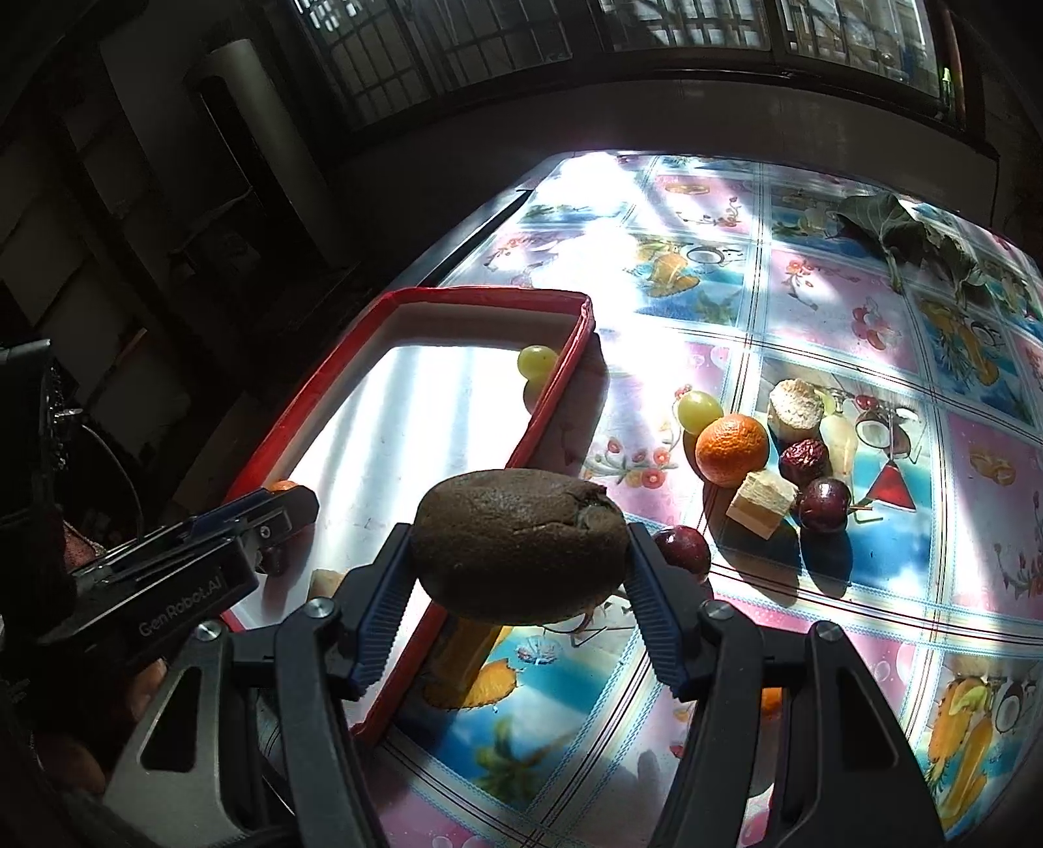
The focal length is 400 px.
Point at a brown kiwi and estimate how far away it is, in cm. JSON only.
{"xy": [508, 546], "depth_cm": 9.9}
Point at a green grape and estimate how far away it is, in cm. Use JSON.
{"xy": [697, 410], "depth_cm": 19.1}
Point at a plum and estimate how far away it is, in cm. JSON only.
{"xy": [823, 505], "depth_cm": 13.4}
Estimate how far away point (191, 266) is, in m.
1.06
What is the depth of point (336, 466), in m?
0.27
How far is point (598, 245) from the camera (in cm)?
35.0
